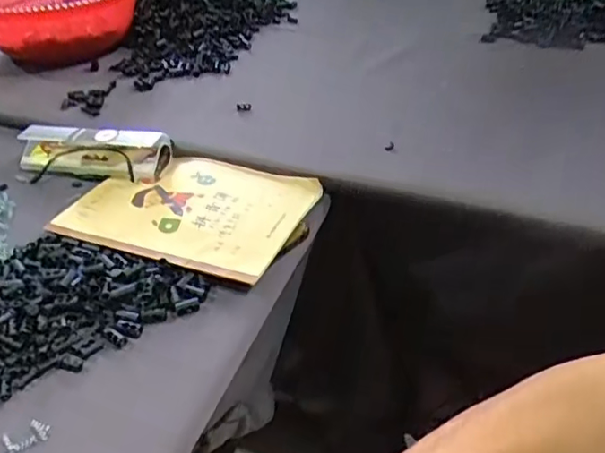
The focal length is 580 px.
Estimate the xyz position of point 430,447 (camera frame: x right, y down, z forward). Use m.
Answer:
(0.067, 0.115, 0.301)

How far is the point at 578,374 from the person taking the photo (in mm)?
334

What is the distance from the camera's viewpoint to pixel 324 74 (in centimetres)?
89.8

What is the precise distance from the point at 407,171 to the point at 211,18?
0.56 metres

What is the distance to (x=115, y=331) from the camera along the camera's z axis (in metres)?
0.43

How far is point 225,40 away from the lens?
31.32 inches

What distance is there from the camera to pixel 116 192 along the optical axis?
557 millimetres

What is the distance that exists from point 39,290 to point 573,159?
0.91 m

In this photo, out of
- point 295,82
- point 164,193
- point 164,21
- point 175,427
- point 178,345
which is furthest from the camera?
point 295,82

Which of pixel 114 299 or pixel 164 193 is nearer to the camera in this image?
pixel 114 299

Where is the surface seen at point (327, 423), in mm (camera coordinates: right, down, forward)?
(37, 288, 846)

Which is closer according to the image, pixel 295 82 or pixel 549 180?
pixel 295 82

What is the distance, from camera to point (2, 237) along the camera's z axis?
0.52 metres

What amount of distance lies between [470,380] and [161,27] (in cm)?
61.3

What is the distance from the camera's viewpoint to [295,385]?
0.85 meters

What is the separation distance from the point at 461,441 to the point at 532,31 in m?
0.70

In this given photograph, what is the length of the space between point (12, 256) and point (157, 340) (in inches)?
6.48

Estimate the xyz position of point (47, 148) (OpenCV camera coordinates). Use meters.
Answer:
(-0.271, -0.083, 0.619)

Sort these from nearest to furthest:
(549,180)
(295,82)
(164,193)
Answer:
(164,193) → (295,82) → (549,180)

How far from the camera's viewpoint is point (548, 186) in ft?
3.65

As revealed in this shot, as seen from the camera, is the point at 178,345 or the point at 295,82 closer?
the point at 178,345

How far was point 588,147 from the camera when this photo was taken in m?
1.01

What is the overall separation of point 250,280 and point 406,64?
0.53 meters
